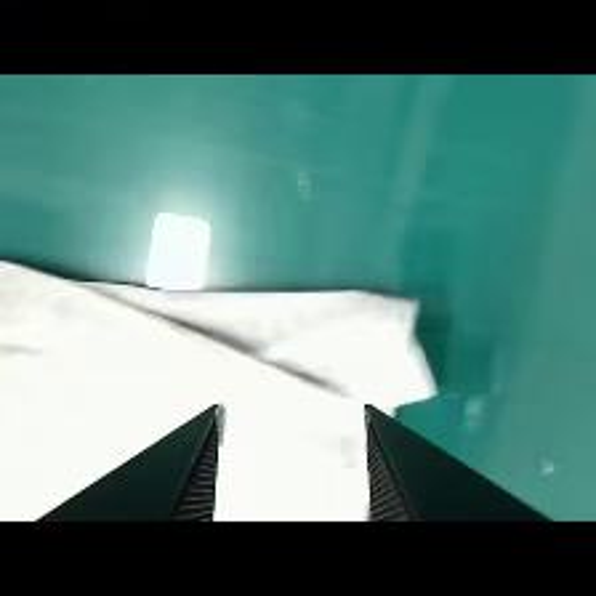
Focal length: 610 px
In three-dimensional space, how far apart are the surface at (x=145, y=176) and the surface at (x=464, y=323)?
Answer:
0.176m.
The surface at (x=203, y=379) from the surface at (x=506, y=424), distance?
Answer:
0.150m.
What's the depth to the surface at (x=259, y=323)?
Answer:
0.307m.
Let me check the distance from the surface at (x=440, y=262) to the surface at (x=259, y=323).
Answer:
0.092m.
Depth reading at the surface at (x=203, y=379)?
Answer:
0.313m.
Under 0.37m from the camera, the surface at (x=464, y=323)?
Answer:
Yes.
